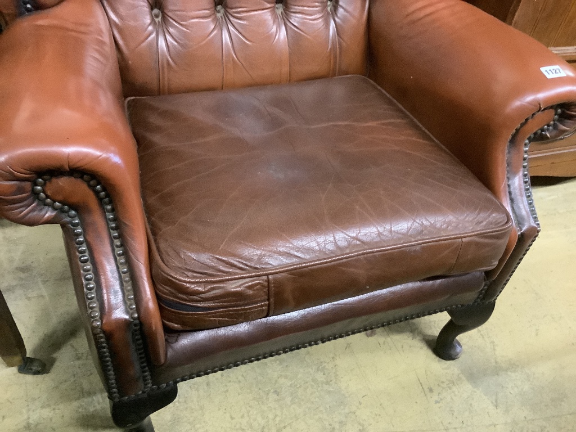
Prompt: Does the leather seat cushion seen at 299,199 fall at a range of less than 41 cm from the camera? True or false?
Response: false

